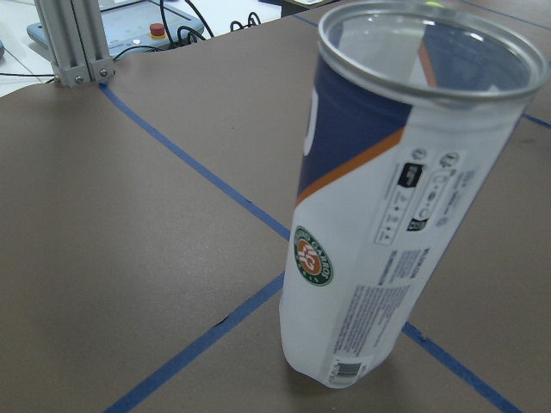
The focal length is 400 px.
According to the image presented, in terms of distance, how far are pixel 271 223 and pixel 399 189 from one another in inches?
9.15

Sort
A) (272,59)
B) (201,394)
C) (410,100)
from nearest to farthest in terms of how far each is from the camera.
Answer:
(410,100)
(201,394)
(272,59)

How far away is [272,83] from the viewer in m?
0.549

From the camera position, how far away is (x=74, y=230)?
1.112 ft

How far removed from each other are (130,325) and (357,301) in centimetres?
17.6

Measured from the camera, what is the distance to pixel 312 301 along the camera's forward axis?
20.0cm

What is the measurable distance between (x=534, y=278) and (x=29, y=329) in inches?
15.49

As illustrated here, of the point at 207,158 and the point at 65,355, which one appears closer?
the point at 65,355

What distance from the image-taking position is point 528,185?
42.8cm

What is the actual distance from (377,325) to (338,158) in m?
0.097

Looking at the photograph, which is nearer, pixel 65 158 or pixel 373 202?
pixel 373 202

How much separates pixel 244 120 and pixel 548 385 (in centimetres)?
37.8

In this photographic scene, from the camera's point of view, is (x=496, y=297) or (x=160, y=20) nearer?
(x=496, y=297)

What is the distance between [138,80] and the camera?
0.523 m

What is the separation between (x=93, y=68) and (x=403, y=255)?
47.7 cm

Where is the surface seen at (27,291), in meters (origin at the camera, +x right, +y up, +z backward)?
(-0.184, -0.061, -0.294)

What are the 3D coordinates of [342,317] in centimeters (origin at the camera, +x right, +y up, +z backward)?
(3.2, -5.3, -19.3)

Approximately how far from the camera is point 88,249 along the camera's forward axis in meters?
0.326

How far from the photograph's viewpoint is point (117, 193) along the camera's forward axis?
14.75 inches

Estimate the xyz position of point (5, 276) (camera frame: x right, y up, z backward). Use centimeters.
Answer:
(-20.5, -5.2, -30.2)

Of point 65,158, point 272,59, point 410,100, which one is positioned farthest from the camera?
point 272,59

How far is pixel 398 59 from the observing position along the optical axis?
0.168 metres

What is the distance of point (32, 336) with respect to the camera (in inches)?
10.61
